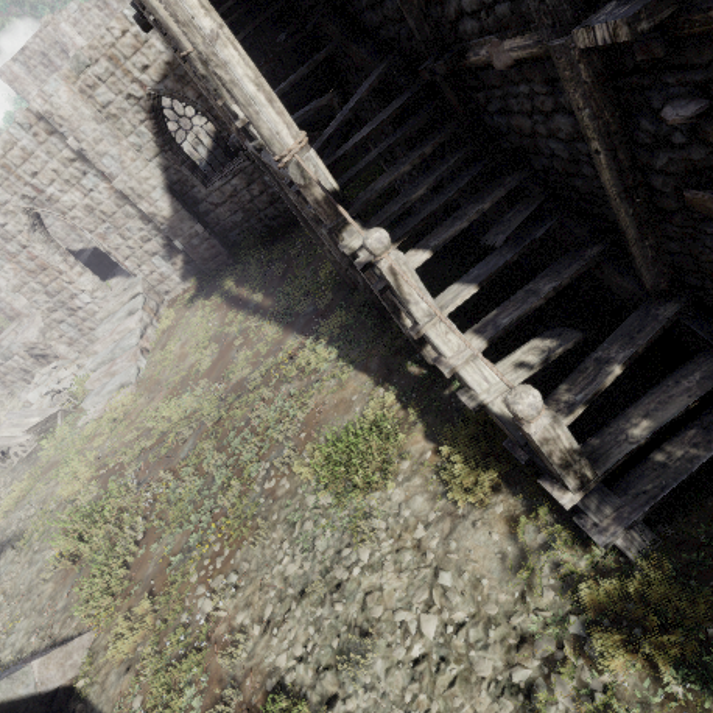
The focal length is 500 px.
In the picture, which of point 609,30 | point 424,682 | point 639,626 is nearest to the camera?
point 609,30

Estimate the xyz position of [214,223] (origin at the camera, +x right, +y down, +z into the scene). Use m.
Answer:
(-5.04, -4.79, 17.89)

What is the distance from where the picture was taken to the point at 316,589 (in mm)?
6501

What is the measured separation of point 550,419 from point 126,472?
11292 millimetres

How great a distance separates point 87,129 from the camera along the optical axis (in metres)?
15.7

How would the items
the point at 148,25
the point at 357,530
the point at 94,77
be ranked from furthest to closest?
the point at 94,77 → the point at 148,25 → the point at 357,530

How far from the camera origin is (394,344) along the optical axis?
8.99m

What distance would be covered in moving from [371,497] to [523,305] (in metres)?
3.35

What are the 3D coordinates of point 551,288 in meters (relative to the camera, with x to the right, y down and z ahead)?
(2.10, -0.73, 5.18)

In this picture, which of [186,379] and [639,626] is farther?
[186,379]

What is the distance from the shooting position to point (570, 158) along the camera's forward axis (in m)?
4.73

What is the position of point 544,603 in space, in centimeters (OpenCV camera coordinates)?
(177, 230, 472)

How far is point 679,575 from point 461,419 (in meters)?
3.15

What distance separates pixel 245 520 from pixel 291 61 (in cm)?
842

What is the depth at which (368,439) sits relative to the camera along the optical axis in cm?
757

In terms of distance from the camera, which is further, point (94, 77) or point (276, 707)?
point (94, 77)

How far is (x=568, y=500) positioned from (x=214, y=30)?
19.1 ft

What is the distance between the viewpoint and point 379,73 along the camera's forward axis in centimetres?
655

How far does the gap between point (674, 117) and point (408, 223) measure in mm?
3222

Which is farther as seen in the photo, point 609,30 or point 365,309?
point 365,309

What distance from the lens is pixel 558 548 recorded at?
481 centimetres

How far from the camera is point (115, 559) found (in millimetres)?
9656

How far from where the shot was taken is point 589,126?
12.8ft
